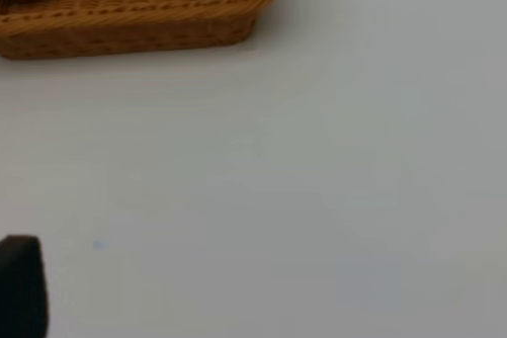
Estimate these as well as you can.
What forward advance puts the fingertips level with the orange basket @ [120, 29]? No need to be exact.
=> 40 cm
What lateral offset do the fingertips have to make up to be aligned with the orange basket? No need to be exact.
=> left by 13 cm
